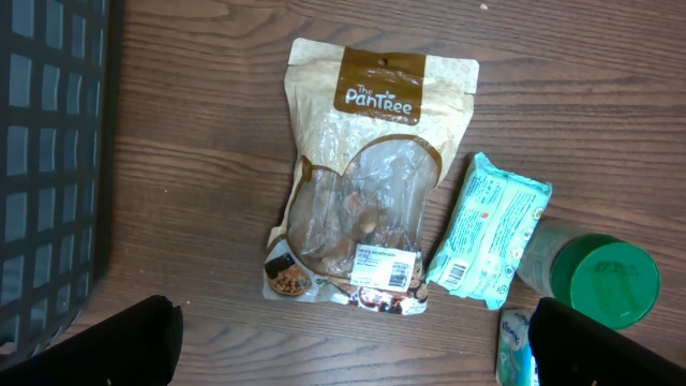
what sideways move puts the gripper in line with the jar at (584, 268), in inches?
Right: 6.7 inches
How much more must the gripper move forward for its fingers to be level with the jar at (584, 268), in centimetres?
About 12.5 centimetres
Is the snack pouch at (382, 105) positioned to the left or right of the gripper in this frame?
Right
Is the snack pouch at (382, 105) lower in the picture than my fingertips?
No
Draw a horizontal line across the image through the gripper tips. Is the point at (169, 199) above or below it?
Above
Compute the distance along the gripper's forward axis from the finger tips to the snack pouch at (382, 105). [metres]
About 0.210 metres
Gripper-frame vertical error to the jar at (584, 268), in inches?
Down: 3.2 inches
